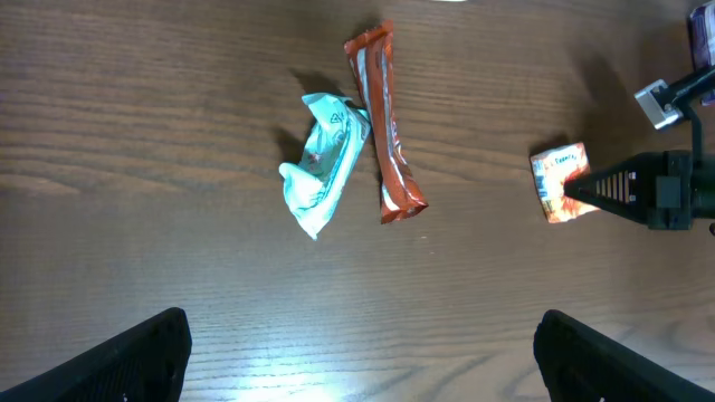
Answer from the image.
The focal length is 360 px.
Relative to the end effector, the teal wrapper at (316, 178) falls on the left.
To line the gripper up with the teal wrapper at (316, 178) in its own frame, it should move 1.3 in to the left and 1.5 in down.
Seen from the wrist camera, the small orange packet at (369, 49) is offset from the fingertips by 0.3 in to the right.
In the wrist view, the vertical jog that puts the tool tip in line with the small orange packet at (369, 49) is 2.1 in up.
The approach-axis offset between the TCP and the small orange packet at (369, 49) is 10.7 in.
